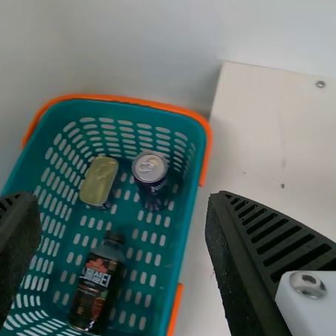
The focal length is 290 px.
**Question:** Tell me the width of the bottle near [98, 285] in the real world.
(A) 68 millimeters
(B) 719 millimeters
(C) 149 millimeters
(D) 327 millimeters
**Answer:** (A)

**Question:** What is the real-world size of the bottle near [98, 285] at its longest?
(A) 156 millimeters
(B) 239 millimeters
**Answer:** (A)

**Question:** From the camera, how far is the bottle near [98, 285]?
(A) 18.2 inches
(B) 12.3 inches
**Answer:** (A)

